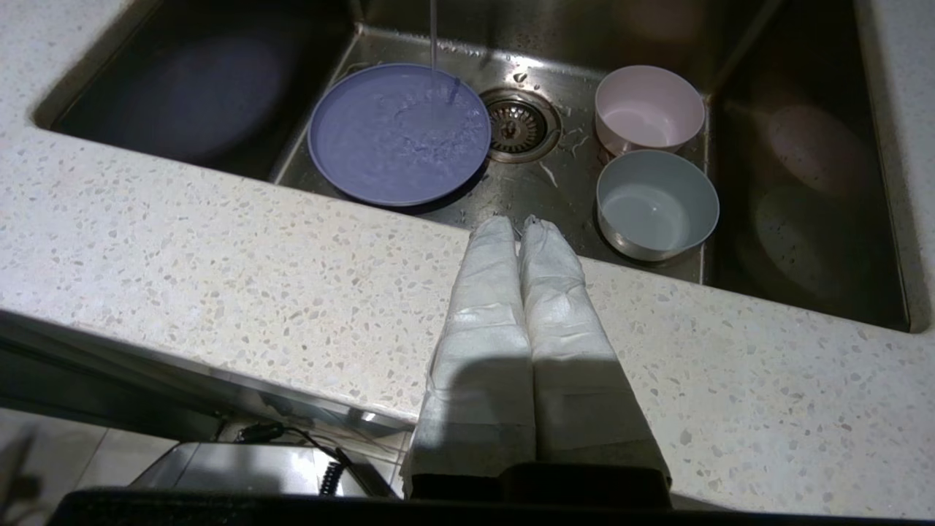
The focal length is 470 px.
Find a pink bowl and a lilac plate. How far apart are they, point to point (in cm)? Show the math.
Pink bowl: pixel (649, 109), depth ≈ 56.3 cm
Lilac plate: pixel (399, 131), depth ≈ 54.3 cm
Difference in the image plane ≈ 29.8 cm
Depth difference = 56.3 − 54.3 = 2.0 cm
Straight-line distance = √(difference in the image plane² + depth difference²) = √(29.8² + 2.0²) = 29.9 cm
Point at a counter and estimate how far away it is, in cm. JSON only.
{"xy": [220, 256], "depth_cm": 24.1}
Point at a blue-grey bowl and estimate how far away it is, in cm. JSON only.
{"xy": [657, 204], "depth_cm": 51.8}
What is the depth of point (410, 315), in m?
0.228
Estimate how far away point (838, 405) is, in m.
0.209
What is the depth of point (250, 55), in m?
0.467
